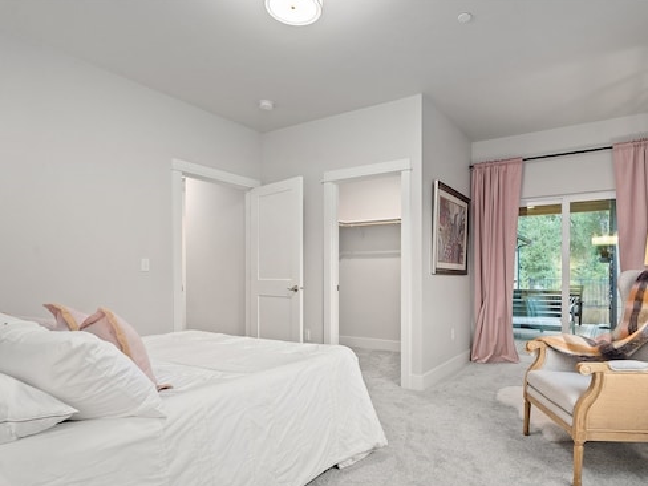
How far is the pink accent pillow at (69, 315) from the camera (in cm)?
166.0
